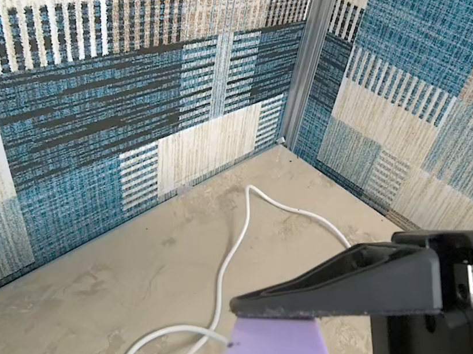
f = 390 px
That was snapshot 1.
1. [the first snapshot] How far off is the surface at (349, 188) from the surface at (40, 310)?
About 0.622 m apart.
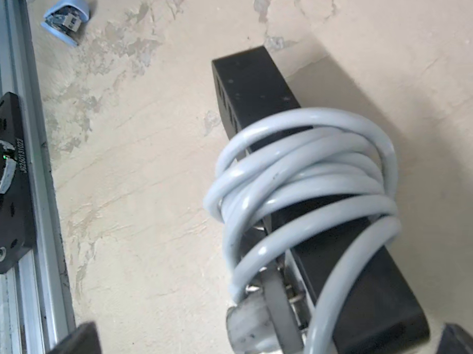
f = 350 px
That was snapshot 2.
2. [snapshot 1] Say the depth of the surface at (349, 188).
Maybe 0.853 m.
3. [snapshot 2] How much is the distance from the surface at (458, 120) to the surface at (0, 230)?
About 0.413 m.
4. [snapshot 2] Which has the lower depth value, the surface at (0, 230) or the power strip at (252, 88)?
It looks like the power strip at (252, 88) is nearer.
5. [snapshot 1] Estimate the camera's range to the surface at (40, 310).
About 0.504 m.
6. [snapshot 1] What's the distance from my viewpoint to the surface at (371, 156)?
Maybe 0.787 m.
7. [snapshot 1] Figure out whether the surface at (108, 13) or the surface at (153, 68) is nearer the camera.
The surface at (108, 13) is in front.
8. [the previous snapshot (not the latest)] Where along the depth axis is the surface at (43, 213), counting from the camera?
Approximately 0.531 m.
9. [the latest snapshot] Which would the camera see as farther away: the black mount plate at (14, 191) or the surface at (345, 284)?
It would be the black mount plate at (14, 191).
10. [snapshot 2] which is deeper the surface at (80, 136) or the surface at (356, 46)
The surface at (80, 136), I'd say.
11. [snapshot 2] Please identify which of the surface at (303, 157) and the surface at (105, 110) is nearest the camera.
The surface at (303, 157) is closest.
